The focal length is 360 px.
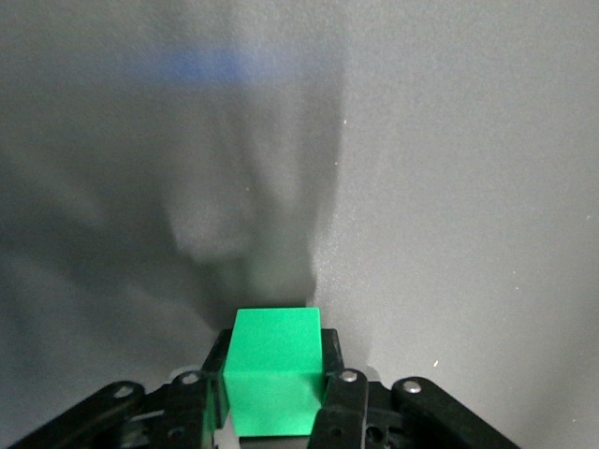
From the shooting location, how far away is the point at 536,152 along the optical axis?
0.158 meters

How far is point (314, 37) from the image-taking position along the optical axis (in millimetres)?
120

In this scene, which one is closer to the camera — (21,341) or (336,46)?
(336,46)

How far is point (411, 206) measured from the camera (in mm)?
160

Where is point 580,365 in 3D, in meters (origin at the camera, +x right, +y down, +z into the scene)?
(0.193, 0.095, 0.250)

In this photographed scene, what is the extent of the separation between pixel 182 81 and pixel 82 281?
0.091m

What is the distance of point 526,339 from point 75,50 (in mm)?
267

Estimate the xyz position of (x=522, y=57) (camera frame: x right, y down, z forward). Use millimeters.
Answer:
(84, -65, 136)

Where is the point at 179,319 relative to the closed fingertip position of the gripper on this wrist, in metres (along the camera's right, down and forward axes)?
(-0.046, -0.020, 0.002)

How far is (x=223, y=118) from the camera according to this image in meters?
0.127

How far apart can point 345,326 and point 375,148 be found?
0.095 meters

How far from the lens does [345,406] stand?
96 mm

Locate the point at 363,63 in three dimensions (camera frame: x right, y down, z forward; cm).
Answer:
(2.1, -5.8, 12.7)

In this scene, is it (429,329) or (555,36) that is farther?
(429,329)

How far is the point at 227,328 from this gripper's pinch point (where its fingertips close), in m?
0.031

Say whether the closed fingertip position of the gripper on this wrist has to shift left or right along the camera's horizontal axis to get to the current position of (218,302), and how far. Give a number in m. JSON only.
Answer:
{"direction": "left", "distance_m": 0.028}

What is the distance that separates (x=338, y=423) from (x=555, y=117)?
0.491ft

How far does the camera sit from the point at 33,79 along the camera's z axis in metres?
0.111

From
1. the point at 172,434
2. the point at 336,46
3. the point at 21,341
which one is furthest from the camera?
the point at 21,341

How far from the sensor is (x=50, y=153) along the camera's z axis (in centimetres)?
12.2

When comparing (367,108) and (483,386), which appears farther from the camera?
(483,386)

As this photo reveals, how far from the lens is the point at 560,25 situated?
13.3 cm

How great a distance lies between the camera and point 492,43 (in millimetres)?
132

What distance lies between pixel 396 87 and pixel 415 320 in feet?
0.403

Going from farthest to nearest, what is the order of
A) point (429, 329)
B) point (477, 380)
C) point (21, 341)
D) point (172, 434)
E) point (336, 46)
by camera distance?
point (477, 380), point (429, 329), point (21, 341), point (336, 46), point (172, 434)

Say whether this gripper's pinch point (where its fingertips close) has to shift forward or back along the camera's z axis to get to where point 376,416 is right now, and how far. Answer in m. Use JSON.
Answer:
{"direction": "back", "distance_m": 0.058}

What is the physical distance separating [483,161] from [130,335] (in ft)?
0.577
